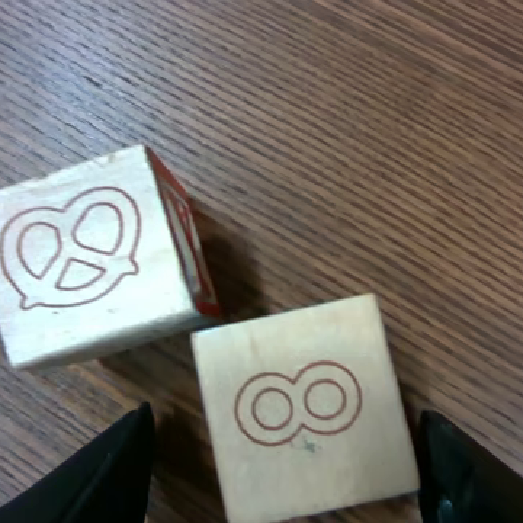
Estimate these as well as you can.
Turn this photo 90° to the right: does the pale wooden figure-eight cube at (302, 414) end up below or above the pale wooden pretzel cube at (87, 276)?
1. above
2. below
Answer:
2. below
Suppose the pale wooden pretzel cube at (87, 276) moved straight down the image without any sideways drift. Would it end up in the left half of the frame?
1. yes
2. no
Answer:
1. yes
